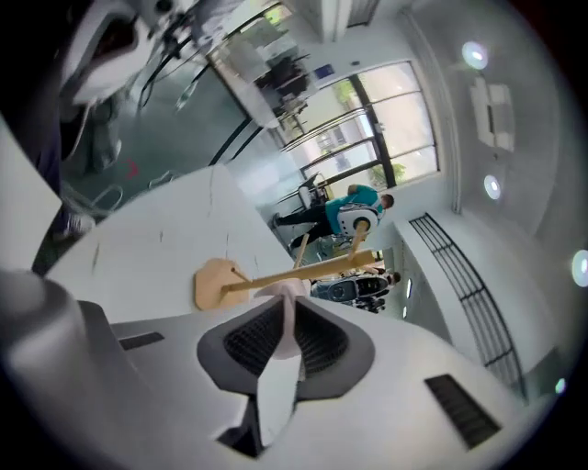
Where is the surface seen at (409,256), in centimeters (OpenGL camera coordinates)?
(366.8, -80.9, -352.4)

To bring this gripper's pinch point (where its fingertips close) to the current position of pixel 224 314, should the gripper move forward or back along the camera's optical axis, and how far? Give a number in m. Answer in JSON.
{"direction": "back", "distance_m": 0.038}

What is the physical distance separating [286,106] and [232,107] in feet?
5.006

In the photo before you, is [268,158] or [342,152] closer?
[268,158]

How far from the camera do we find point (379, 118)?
2688mm

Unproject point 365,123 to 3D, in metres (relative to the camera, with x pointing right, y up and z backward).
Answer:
(1.973, 2.870, -2.907)

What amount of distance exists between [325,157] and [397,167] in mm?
2191

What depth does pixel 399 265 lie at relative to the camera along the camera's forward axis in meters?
4.339

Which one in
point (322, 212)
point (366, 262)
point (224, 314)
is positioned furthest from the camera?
point (322, 212)

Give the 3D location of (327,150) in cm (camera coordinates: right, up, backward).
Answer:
(103.8, 231.7, -359.8)

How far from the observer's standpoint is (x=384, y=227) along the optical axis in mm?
4201

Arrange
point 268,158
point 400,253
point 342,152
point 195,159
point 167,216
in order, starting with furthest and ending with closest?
point 400,253 → point 342,152 → point 268,158 → point 195,159 → point 167,216

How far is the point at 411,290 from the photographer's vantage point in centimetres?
347.1

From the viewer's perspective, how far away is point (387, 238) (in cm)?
438.9

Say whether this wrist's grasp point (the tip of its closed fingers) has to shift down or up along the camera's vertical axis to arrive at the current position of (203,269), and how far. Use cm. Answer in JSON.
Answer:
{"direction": "down", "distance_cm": 3.9}

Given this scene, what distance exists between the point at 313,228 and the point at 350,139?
3087 millimetres

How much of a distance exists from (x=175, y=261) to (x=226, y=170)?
1.200 feet

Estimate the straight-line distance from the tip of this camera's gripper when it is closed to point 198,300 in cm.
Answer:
26.6

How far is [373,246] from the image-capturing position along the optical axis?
4.706 meters

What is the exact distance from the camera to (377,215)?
1.421 meters

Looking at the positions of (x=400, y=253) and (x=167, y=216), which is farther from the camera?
(x=400, y=253)

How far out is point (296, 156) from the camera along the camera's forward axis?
3.855 m

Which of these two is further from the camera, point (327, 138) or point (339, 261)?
point (327, 138)

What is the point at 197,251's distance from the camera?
0.300 meters

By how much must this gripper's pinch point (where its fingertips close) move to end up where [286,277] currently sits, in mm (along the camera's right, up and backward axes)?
(-2, -26, -119)

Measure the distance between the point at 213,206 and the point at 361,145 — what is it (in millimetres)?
4342

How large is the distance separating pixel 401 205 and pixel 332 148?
2.773 meters
